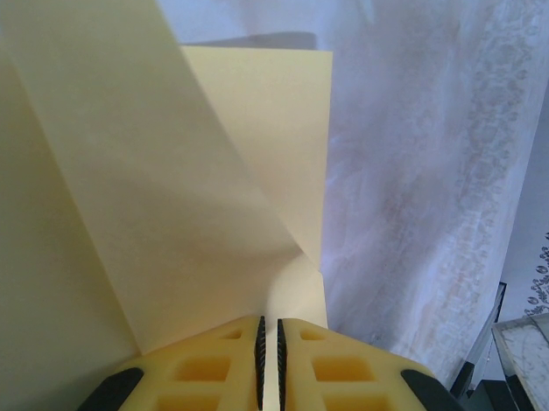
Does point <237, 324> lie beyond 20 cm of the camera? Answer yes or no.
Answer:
no
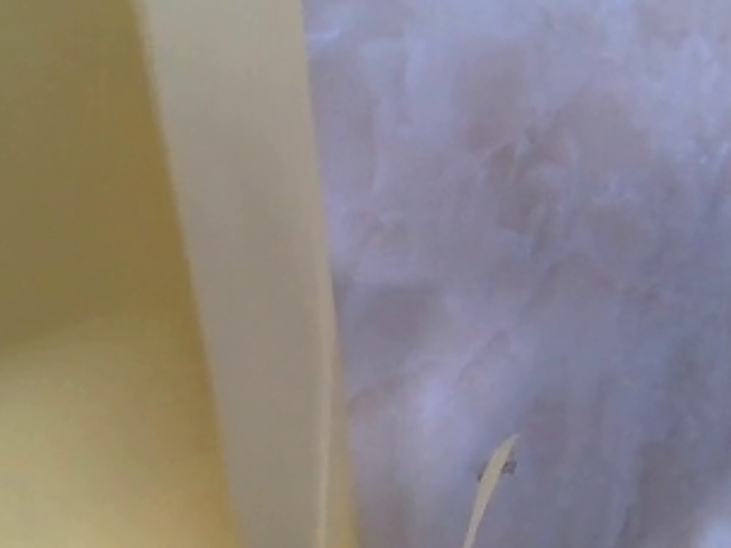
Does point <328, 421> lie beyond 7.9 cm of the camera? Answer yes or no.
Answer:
yes
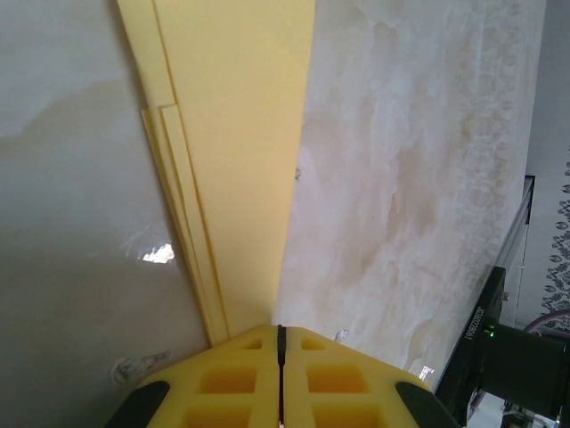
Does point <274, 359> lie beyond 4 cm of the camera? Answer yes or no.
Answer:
yes
